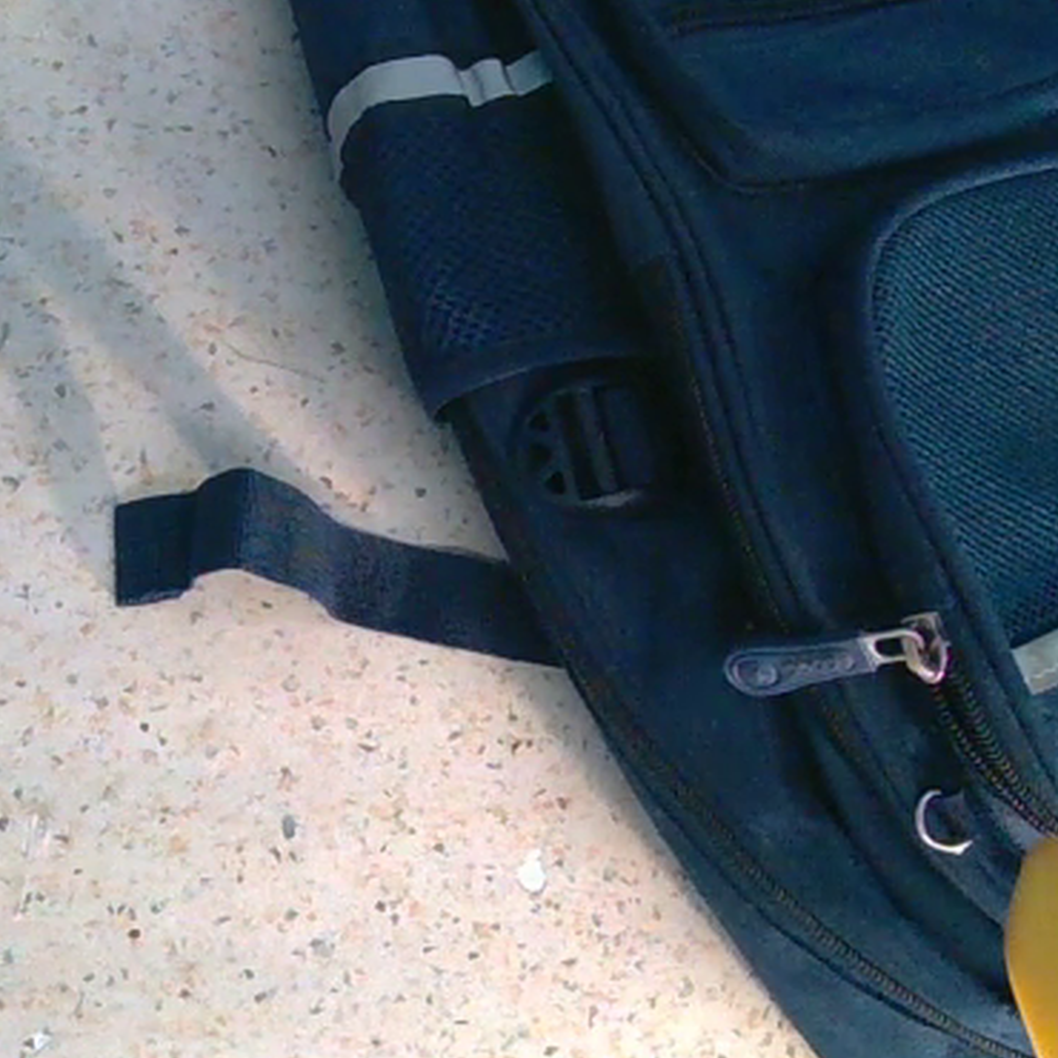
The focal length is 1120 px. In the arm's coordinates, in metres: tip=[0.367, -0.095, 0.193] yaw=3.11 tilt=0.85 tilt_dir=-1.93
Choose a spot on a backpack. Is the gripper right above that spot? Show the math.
Backpack: at (847, 175)
Spot straight below the gripper: (183, 870)
Error right in the picture ≈ 0.125 m
Error up in the picture ≈ 0.153 m
Picture right, in the arm's axes = (cos(yaw), sin(yaw)) = (cos(3.11), sin(3.11)) = (-1.000, 0.032)
Picture up, in the arm's axes = (-sin(yaw), cos(yaw)) = (-0.032, -1.000)
Move = error right × picture right + error up × picture up = 0.125 × (-1.000, 0.032) + 0.153 × (-0.032, -1.000) = (-0.130, -0.149) m
Target = tip + move = (0.367, -0.095) + (-0.130, -0.149) = (0.237, -0.244) m
Distance to move = √((-0.130)² + (-0.149)²) = 0.198 m
Lined up (within 0.02 m)? 0.198 ≥ 0.02, so no
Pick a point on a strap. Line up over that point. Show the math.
Strap: at (244, 518)
Spot straight below the gripper: (183, 870)
Error right in the picture ≈ 0.004 m
Error up in the picture ≈ 0.075 m
Picture right, in the arm's axes = (cos(yaw), sin(yaw)) = (cos(3.11), sin(3.11)) = (-1.000, 0.032)
Picture up, in the arm's axes = (-sin(yaw), cos(yaw)) = (-0.032, -1.000)
Move = error right × picture right + error up × picture up = 0.004 × (-1.000, 0.032) + 0.075 × (-0.032, -1.000) = (-0.006, -0.075) m
Target = tip + move = (0.367, -0.095) + (-0.006, -0.075) = (0.361, -0.170) m
Distance to move = √((-0.006)² + (-0.075)²) = 0.075 m
Lined up before moving (within 0.02 m)? 0.075 ≥ 0.02, so no
